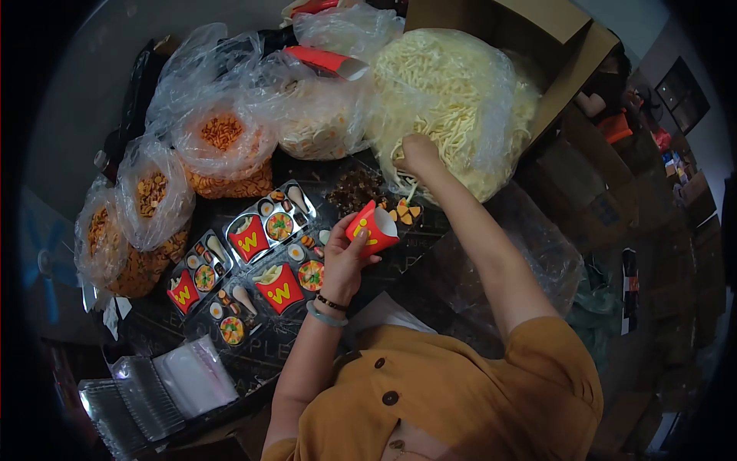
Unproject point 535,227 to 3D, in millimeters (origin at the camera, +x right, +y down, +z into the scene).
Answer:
(632, -14, 816)

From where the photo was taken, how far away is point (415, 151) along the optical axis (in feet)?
1.395

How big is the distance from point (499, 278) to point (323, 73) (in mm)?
561

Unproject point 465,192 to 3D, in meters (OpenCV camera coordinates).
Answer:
(0.141, -0.062, 0.373)

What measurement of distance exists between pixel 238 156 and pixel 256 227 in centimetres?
14.5

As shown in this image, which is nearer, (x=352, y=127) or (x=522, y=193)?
(x=352, y=127)

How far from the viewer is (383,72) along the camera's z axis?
1.445 feet

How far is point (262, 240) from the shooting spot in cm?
42.5

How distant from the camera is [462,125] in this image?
0.460 m

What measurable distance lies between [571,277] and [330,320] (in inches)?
36.06

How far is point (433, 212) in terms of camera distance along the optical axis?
1.635 feet

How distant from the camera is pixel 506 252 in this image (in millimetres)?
308

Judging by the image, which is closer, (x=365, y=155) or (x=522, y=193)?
(x=365, y=155)

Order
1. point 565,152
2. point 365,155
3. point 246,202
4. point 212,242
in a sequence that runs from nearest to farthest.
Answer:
point 212,242, point 246,202, point 365,155, point 565,152

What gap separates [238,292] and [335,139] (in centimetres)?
36.5

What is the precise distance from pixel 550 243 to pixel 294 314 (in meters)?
0.956

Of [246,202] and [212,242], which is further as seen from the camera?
[246,202]

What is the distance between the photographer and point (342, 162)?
1.695 feet

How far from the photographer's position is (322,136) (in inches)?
16.59

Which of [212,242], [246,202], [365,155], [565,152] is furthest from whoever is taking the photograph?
[565,152]

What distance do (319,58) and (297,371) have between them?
1.965 ft

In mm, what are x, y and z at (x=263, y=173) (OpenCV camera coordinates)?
(-257, -125, 461)

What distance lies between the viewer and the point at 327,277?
1.119 feet
